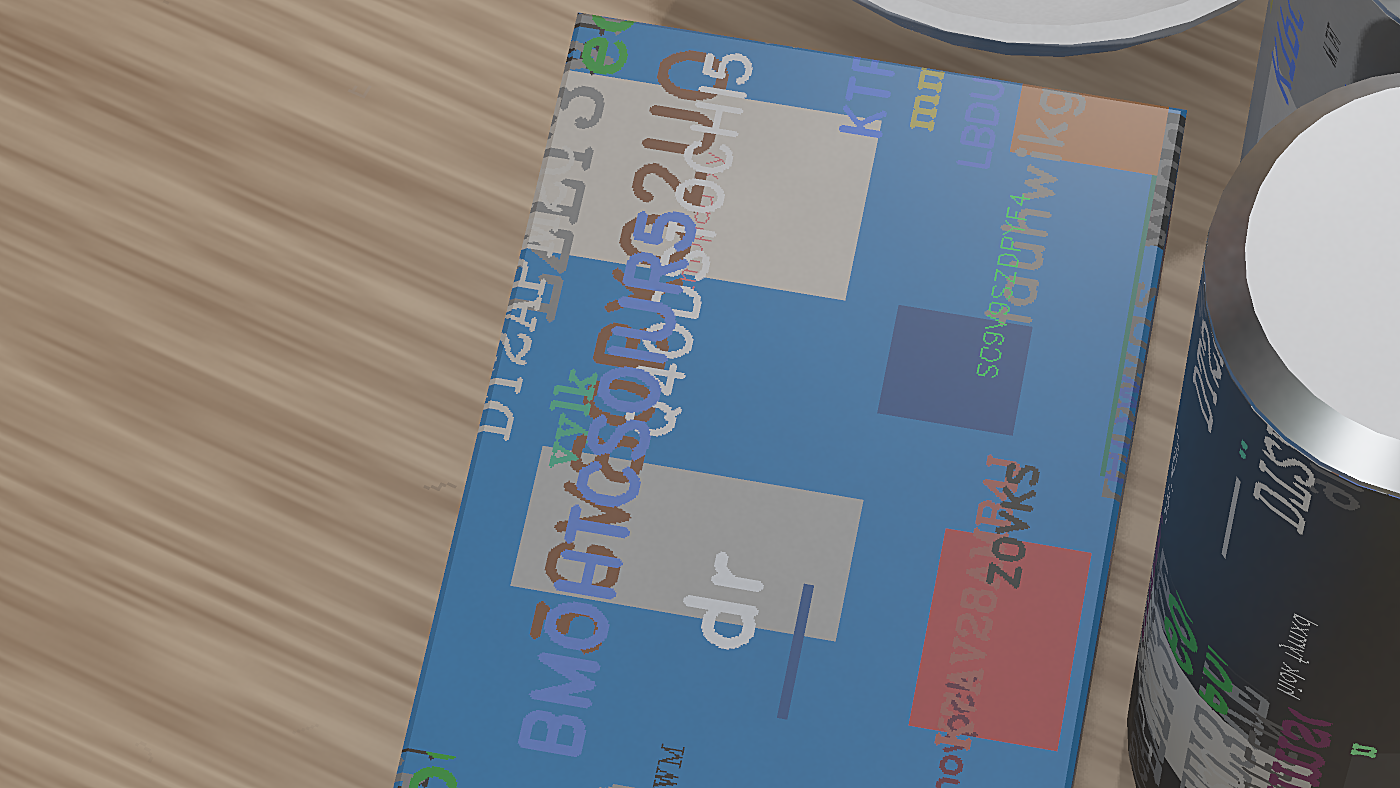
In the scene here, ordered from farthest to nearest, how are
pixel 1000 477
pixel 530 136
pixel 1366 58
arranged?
pixel 530 136 > pixel 1000 477 > pixel 1366 58

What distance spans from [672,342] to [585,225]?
0.021 m

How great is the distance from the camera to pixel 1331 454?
0.527m

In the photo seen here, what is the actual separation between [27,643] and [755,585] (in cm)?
10.4

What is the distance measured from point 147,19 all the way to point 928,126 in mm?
122

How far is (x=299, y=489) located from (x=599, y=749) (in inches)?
3.07

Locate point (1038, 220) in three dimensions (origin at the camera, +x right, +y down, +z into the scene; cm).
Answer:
(4.4, -2.3, 64.7)

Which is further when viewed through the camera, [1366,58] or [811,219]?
[811,219]

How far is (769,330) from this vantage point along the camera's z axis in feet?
2.100

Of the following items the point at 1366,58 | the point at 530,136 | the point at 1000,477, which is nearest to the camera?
the point at 1366,58

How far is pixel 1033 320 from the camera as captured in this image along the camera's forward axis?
64.0 centimetres

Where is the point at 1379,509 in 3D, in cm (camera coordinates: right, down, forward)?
(7.3, 1.2, 53.0)

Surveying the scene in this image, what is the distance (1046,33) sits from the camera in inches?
26.31

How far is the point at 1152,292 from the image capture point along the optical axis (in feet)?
2.108

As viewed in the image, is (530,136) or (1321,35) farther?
(530,136)

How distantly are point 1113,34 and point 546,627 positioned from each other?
118mm

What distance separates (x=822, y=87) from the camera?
2.154ft

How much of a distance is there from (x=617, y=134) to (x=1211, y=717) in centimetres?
11.6

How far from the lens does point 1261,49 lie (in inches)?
24.55

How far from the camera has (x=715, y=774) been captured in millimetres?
612

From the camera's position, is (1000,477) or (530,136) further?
(530,136)

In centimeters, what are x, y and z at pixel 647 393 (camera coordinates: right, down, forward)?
(-0.7, 0.0, 63.6)

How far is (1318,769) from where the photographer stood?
23.36 inches
